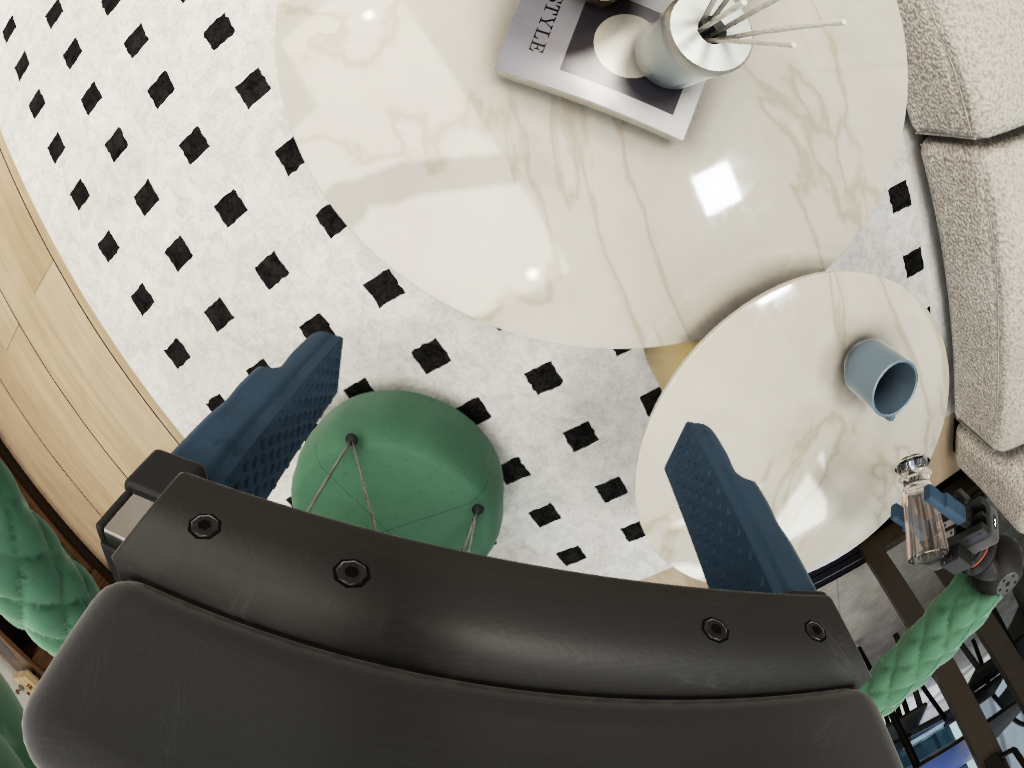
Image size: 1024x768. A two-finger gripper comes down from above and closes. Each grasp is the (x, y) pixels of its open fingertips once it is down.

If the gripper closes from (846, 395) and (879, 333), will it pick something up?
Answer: No

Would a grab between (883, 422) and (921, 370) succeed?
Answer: No

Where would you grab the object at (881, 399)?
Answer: [[863, 406], [900, 349]]

